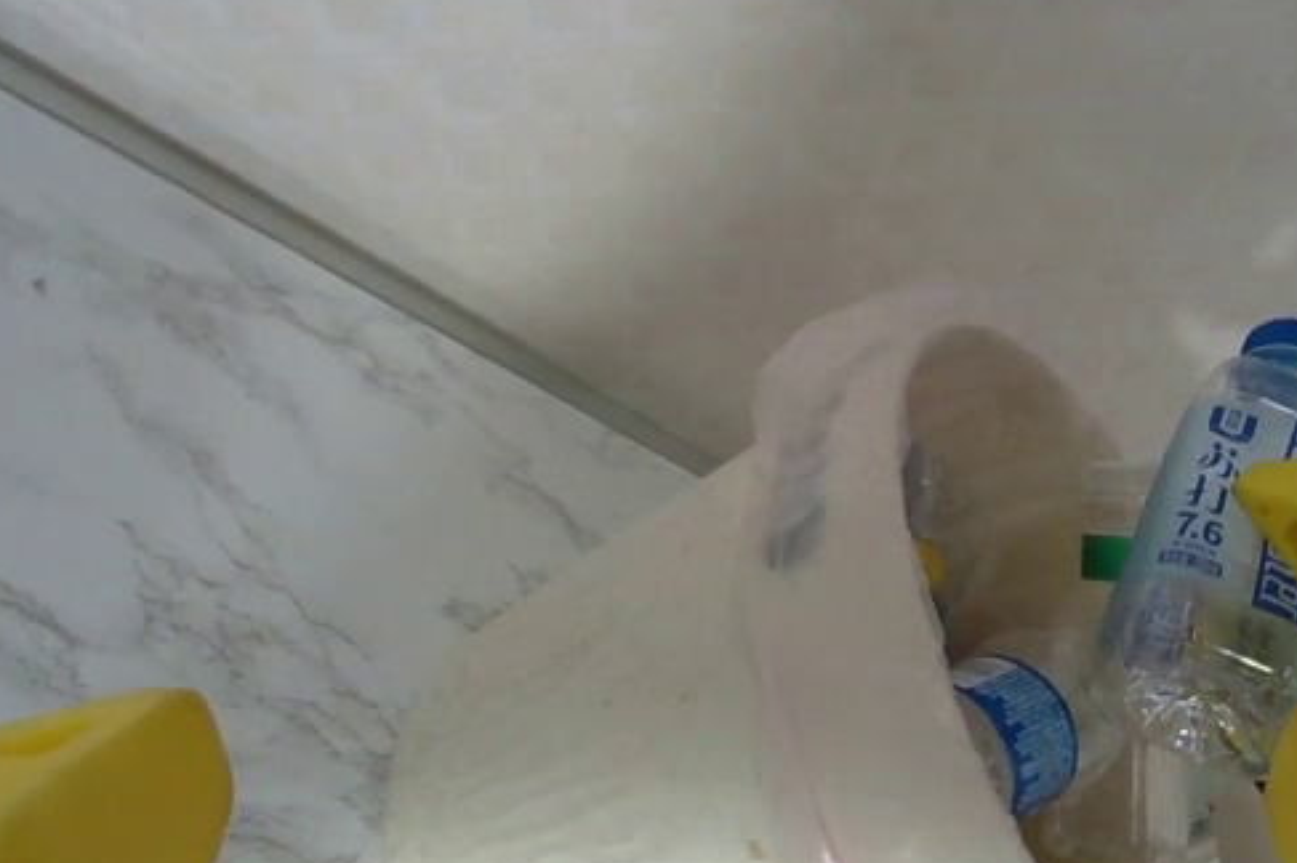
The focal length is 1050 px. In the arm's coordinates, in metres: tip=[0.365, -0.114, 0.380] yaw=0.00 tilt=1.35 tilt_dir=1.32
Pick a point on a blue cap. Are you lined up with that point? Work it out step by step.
Blue cap: at (1287, 339)
Going straight down, the gripper lands: below the picture
Error right in the picture ≈ 0.247 m
Error up in the picture ≈ 0.224 m
Picture right, in the arm's axes = (cos(yaw), sin(yaw)) = (cos(0.00), sin(0.00)) = (1.000, 0.000)
Picture up, in the arm's axes = (-sin(yaw), cos(yaw)) = (0.000, 1.000)
Move = error right · picture right + error up · picture up = 0.247 · (1.000, 0.000) + 0.224 · (0.000, 1.000) = (0.247, 0.224) m
New position = tip + move = (0.365, -0.114) + (0.247, 0.224) = (0.612, 0.110) m
Distance to move = √(0.247² + 0.224²) = 0.333 m
Lined up (within 0.02 m)? 0.333 ≥ 0.02, so no
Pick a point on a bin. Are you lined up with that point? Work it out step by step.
Bin: at (701, 832)
Going straight down, the gripper lands: below the picture
Error right in the picture ≈ 0.162 m
Error up in the picture ≈ 0.077 m
Picture right, in the arm's axes = (cos(yaw), sin(yaw)) = (cos(0.00), sin(0.00)) = (1.000, 0.000)
Picture up, in the arm's axes = (-sin(yaw), cos(yaw)) = (0.000, 1.000)
Move = error right · picture right + error up · picture up = 0.162 · (1.000, 0.000) + 0.077 · (0.000, 1.000) = (0.162, 0.077) m
New position = tip + move = (0.365, -0.114) + (0.162, 0.077) = (0.527, -0.037) m
Distance to move = √(0.162² + 0.077²) = 0.179 m
Lined up (within 0.02 m)? 0.179 ≥ 0.02, so no
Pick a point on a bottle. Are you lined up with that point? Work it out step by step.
Bottle: at (1215, 643)
Going straight down, the gripper lands: below the picture
Error right in the picture ≈ 0.220 m
Error up in the picture ≈ 0.111 m
Picture right, in the arm's axes = (cos(yaw), sin(yaw)) = (cos(0.00), sin(0.00)) = (1.000, 0.000)
Picture up, in the arm's axes = (-sin(yaw), cos(yaw)) = (0.000, 1.000)
Move = error right · picture right + error up · picture up = 0.220 · (1.000, 0.000) + 0.111 · (0.000, 1.000) = (0.220, 0.111) m
New position = tip + move = (0.365, -0.114) + (0.220, 0.111) = (0.585, -0.003) m
Distance to move = √(0.220² + 0.111²) = 0.246 m
Lined up (within 0.02 m)? 0.246 ≥ 0.02, so no
